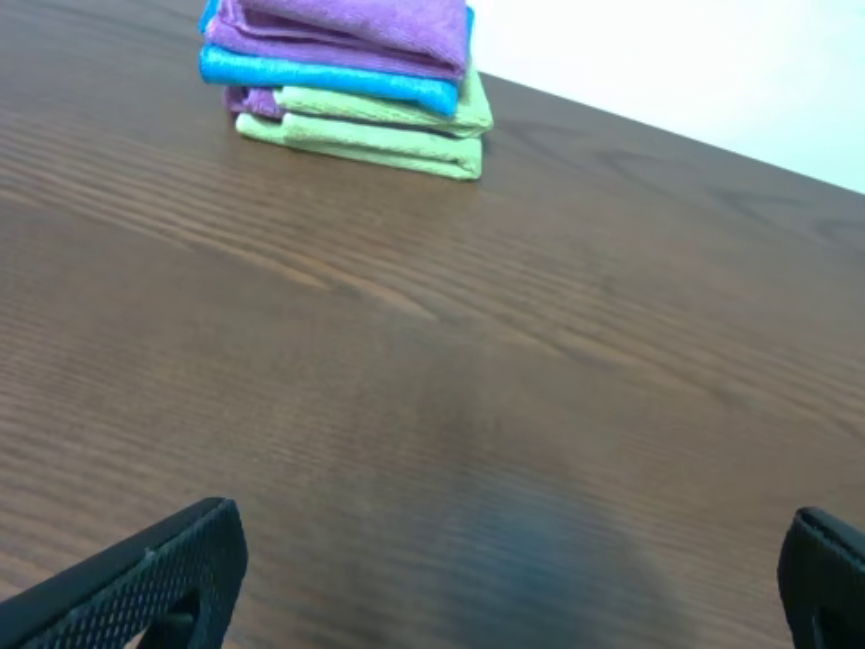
the purple cloth at pixel (402, 36) lateral side: left
the yellow-green cloth at pixel (318, 101) lateral side: left
TCP vertical move in camera frame for the purple cloth at pixel (402, 36): up
tool tip to the purple cloth at pixel (402, 36) along axis: 32.3 centimeters
fingertips to the yellow-green cloth at pixel (318, 101) along approach axis: 32.4 centimeters
Aim at the yellow-green cloth at pixel (318, 101) image vertical direction: up
